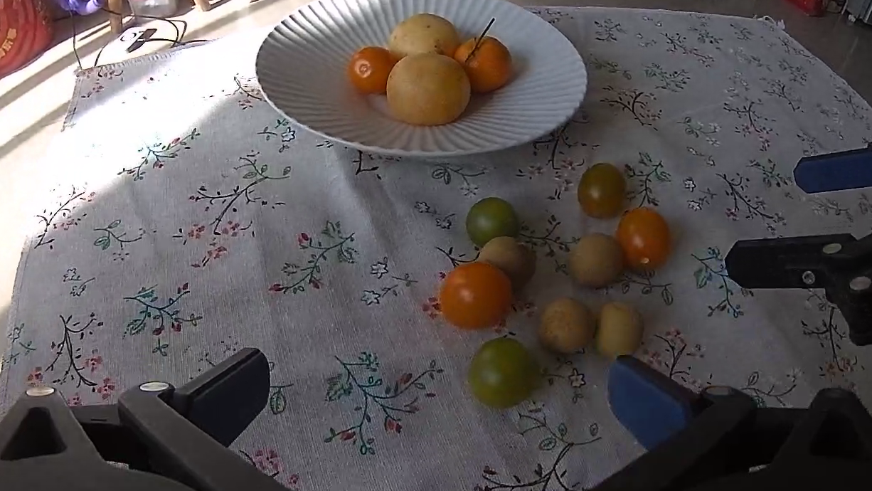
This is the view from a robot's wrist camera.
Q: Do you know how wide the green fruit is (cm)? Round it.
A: 3 cm.
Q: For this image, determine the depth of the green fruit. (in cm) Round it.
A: 20 cm.
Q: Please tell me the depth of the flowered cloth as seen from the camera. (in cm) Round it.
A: 26 cm.
